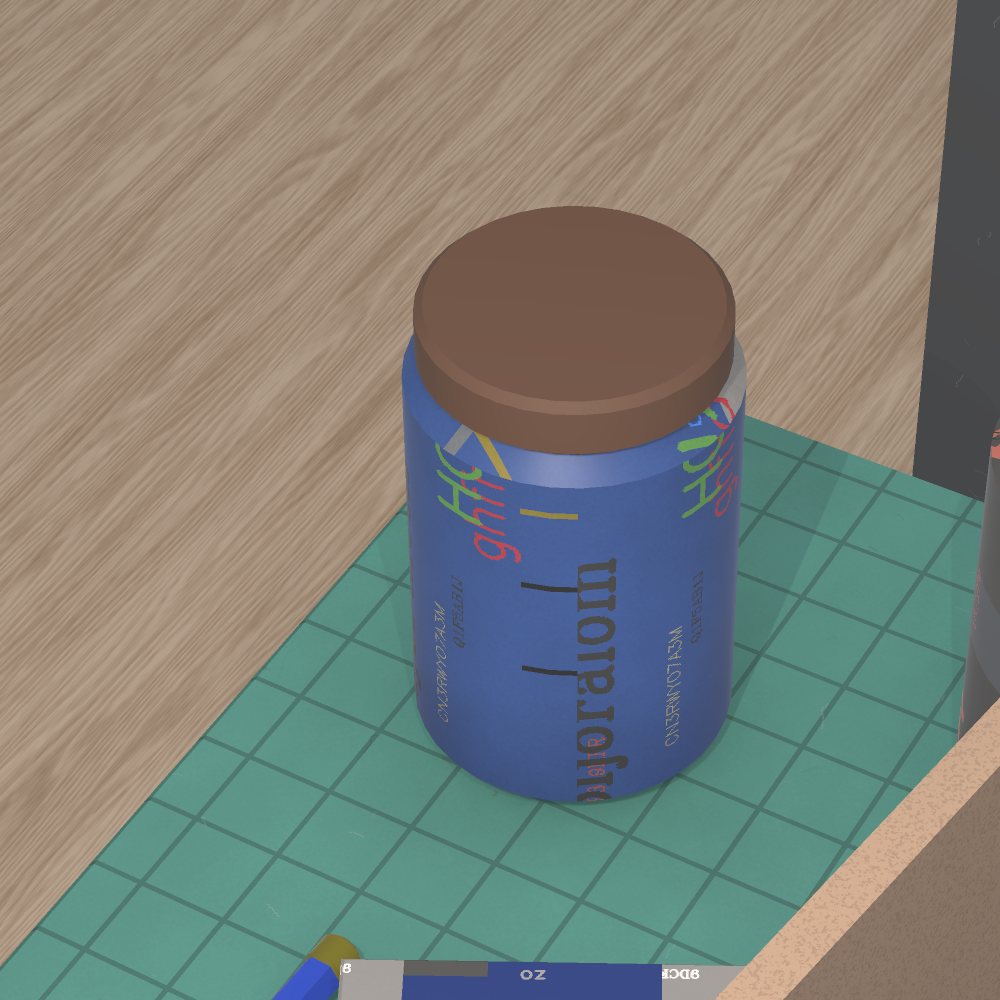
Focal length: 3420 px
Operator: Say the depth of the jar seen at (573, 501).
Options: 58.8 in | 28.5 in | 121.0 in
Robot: 28.5 in
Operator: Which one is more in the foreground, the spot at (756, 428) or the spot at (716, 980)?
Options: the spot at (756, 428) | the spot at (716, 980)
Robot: the spot at (716, 980)
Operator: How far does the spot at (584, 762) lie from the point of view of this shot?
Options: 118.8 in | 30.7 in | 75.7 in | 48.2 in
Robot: 30.7 in
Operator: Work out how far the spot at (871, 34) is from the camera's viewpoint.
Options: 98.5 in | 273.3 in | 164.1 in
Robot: 98.5 in
